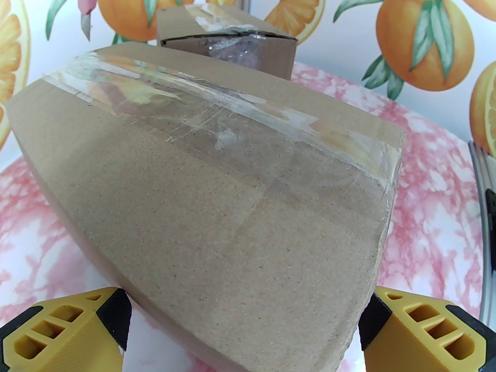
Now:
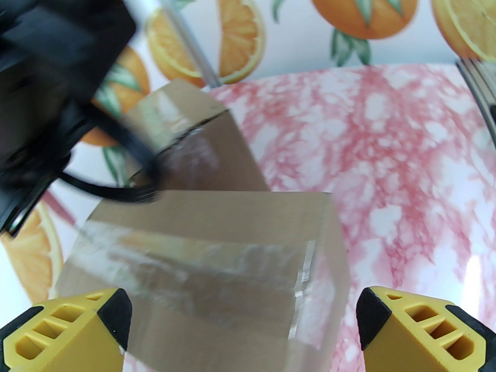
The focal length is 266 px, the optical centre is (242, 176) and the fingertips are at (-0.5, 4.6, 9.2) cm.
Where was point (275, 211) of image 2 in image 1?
[349, 114]
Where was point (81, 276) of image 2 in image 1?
[51, 91]
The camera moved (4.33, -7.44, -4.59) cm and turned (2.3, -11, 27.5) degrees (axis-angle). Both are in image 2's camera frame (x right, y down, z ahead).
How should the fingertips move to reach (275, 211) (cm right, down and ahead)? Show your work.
In image 1: (349, 114)
Lens distortion: small
Corrected for the turn = (349, 114) rotated by (-2.3, 11, -27.5) degrees = (367, 62)
Disparity in y = 62 - 211 = -149 px
Pixels from centre = 62 - 176 = -114 px
Depth = (focal length * move down - pixels from centre * move ahead) / disparity = (266 * (-7.44) - (-114) * (-4.59)) / (-149) = (-1979.04 - 523.26) / (-149) = -2502.3 / (-149) = 16.8 cm
Right of the camera = (x - centre x) * depth / focal length = (275 - 242) * 16.8 / 266 = 2.1 cm
Down from the camera = (y - centre y) * depth / focal length = (211 - 176) * 16.8 / 266 = 2.2 cm
Offset = (right, down, depth) - fingertips = (2.1, 2.2, 16.8) - (-0.5, 4.6, 9.2) = (2.6, -2.4, 7.6) cm
Would closing now pinch that exact spot? no
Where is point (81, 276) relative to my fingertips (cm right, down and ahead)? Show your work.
In image 1: (51, 91)
Lens distortion: too large to triangulate
Depth ≈ 18.1 cm
Right of the camera ≈ -13.8 cm
Down from the camera ≈ 8.6 cm
Offset = (right, down, depth) - fingertips = (-13.8, 8.6, 18.1) - (-0.5, 4.6, 9.2) = (-13.3, 4.0, 8.9) cm
Would closing now pinch that exact spot? no
